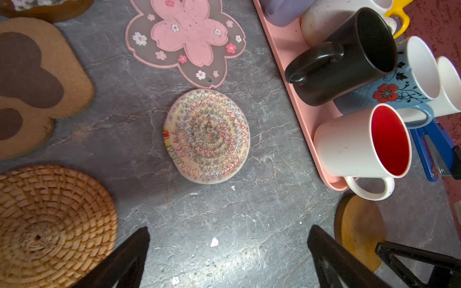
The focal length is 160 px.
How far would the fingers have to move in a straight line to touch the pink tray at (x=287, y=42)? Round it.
0.29 metres from the fingertips.
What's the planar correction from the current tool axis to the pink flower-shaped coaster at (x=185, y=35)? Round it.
Shift 0.05 metres left and 0.11 metres up.
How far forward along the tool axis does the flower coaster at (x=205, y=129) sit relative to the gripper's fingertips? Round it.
0.12 metres along the approach axis.
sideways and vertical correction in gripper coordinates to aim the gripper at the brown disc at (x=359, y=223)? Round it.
The gripper should go 0.21 metres right and 0.14 metres down.
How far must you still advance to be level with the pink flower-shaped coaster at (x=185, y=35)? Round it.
0.18 metres forward.
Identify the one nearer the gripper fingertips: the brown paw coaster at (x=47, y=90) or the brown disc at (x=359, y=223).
Should be the brown paw coaster.
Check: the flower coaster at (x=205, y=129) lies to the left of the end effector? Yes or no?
Yes
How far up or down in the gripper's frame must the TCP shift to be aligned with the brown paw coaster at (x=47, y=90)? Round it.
Move the gripper 0.06 metres up.
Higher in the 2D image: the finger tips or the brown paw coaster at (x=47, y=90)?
In the 2D image, the brown paw coaster at (x=47, y=90) appears higher than the finger tips.
